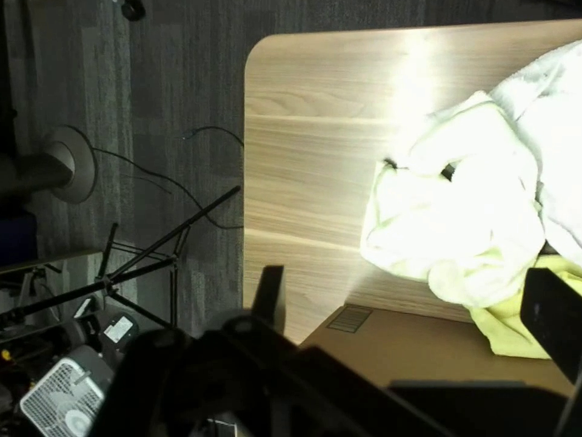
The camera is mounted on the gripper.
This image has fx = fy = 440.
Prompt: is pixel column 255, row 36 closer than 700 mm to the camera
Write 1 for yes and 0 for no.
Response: 0

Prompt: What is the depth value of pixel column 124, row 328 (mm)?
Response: 1927 mm

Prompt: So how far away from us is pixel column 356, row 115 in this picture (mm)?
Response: 570 mm

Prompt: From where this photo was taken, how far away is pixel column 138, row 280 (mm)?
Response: 1875 mm

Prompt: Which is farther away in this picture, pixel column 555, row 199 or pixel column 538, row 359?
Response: Pixel column 538, row 359

